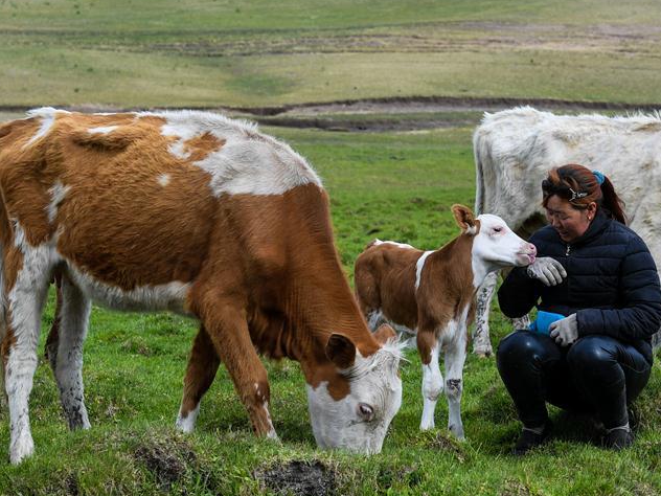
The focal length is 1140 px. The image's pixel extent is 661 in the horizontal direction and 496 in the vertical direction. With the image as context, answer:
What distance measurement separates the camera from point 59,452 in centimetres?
812

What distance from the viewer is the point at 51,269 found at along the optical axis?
32.5 feet

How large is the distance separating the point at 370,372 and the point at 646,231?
23.6 ft

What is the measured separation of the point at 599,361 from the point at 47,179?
4.85 metres

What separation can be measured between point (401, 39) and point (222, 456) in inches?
2483

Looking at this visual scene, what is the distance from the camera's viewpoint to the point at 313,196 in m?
9.32

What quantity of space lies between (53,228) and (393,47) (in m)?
57.7

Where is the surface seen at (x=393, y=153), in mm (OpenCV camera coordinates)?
(2125, -3178, 38262)

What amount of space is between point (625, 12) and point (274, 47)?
89.0 ft

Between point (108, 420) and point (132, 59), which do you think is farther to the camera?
point (132, 59)

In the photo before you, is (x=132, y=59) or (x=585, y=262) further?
(x=132, y=59)

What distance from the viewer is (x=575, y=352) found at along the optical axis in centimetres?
862

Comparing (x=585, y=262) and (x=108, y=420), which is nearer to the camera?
(x=585, y=262)

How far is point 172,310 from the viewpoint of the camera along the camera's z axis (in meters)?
9.61

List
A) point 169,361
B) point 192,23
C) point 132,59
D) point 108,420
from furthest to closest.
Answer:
point 192,23, point 132,59, point 169,361, point 108,420

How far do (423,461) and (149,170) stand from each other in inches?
141

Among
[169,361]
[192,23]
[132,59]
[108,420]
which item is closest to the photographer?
[108,420]

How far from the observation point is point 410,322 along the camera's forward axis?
39.5 ft

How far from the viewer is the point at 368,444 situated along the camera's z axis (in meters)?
8.58

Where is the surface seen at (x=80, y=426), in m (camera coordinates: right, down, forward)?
(-2.20, 1.57, 10.13)

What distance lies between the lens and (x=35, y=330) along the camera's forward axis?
9772mm

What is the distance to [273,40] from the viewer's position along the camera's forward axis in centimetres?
6984

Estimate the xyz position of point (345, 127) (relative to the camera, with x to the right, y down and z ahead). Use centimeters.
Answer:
(61, -482, 4554)
